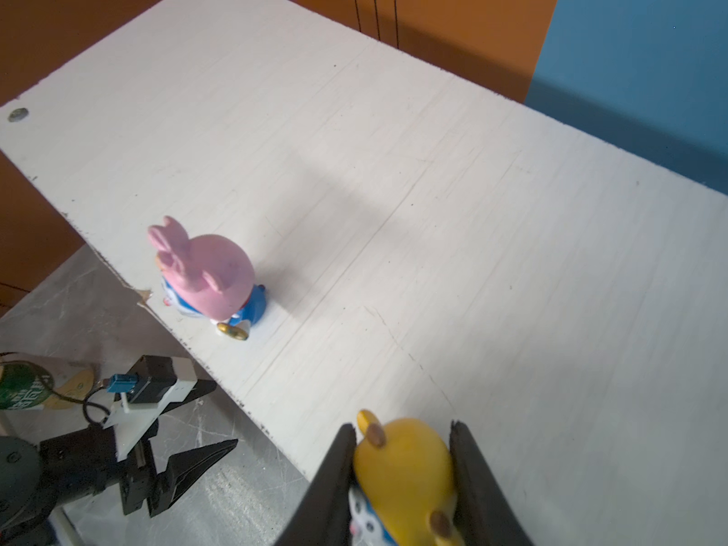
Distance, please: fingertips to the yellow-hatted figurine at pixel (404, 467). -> Around 17 millimeters
